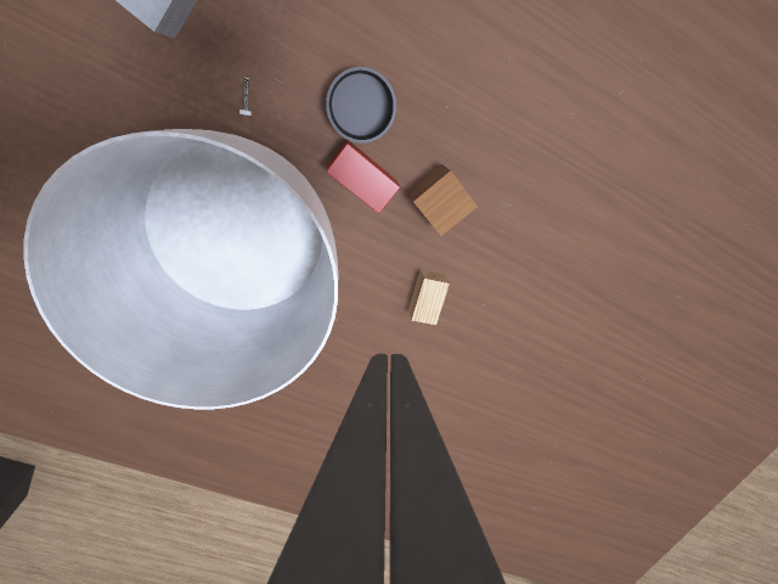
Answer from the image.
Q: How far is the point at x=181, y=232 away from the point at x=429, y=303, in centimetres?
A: 24.0 centimetres
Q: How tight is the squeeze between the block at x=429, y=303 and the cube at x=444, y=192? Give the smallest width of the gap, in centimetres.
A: 4.7 centimetres
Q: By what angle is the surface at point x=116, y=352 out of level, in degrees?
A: 88°
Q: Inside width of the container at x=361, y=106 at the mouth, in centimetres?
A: 5.1 centimetres
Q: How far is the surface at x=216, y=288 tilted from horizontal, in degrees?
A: 0°
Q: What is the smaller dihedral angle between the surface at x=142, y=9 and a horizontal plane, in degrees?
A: 0°
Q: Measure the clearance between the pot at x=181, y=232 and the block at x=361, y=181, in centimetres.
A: 1.6 centimetres
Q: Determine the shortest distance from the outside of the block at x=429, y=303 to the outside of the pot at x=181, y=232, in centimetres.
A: 9.2 centimetres
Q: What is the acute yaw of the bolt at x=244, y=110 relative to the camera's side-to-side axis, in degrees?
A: 80°
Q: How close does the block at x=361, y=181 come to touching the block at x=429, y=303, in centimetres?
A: 7.9 centimetres
